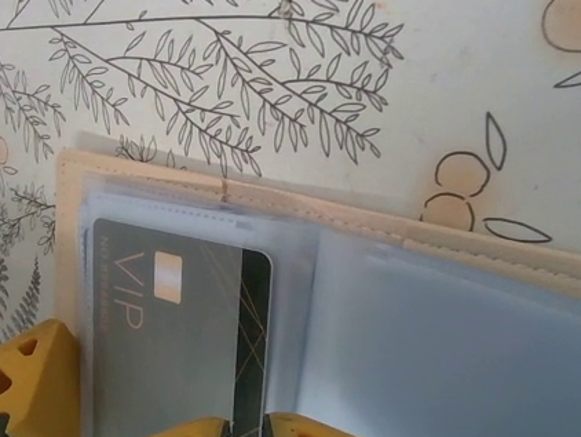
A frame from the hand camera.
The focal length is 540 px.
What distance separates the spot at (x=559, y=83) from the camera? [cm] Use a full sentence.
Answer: The distance between the lens and the spot at (x=559, y=83) is 8.8 cm.
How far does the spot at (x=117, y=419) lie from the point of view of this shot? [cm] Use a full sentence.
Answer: In camera coordinates, the spot at (x=117, y=419) has a depth of 14.0 cm.
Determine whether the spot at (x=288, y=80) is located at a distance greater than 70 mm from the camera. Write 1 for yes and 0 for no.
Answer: 1
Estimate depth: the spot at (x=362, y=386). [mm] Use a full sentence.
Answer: Seen from the camera, the spot at (x=362, y=386) lies at a depth of 111 mm.
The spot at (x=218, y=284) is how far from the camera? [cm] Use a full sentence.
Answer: The spot at (x=218, y=284) appears at a camera distance of 11.7 cm.
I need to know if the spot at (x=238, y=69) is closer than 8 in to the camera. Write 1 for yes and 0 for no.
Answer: 1
